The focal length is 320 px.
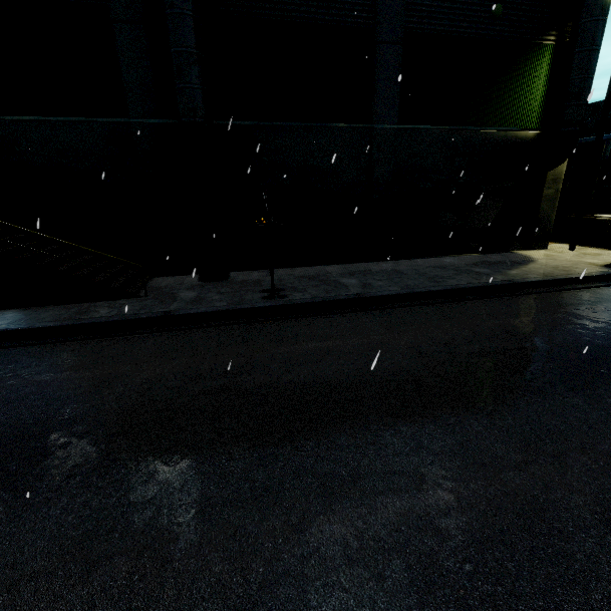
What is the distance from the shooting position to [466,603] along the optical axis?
8.27 ft

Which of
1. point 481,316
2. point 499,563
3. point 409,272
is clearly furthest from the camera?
point 409,272

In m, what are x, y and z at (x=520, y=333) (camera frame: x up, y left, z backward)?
(-0.61, -4.74, -7.03)

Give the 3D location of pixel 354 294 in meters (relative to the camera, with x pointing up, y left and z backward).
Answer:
(0.32, -1.39, -9.00)

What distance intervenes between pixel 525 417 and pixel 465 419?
2.80 feet

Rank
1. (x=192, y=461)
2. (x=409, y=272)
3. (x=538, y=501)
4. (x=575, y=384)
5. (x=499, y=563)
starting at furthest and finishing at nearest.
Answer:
(x=409, y=272) > (x=575, y=384) > (x=192, y=461) > (x=538, y=501) > (x=499, y=563)

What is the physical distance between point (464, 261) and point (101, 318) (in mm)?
12501

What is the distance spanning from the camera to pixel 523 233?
14.5 m

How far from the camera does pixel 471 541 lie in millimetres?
2955

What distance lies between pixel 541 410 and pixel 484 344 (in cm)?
212

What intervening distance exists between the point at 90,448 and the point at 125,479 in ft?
2.77

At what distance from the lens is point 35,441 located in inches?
170

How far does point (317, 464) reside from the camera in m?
3.84

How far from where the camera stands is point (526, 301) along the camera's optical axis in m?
8.96

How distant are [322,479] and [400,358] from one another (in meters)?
3.13

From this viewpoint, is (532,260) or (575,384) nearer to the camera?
(575,384)

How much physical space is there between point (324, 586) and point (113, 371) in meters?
5.06

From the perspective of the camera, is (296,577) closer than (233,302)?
Yes

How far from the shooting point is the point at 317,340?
6963 mm

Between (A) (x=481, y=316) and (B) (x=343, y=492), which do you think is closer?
(B) (x=343, y=492)

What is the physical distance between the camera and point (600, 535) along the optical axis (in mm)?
2965

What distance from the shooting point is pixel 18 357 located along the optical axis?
21.6 ft

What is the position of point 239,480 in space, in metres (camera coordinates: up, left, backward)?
(-1.97, 0.75, -3.66)
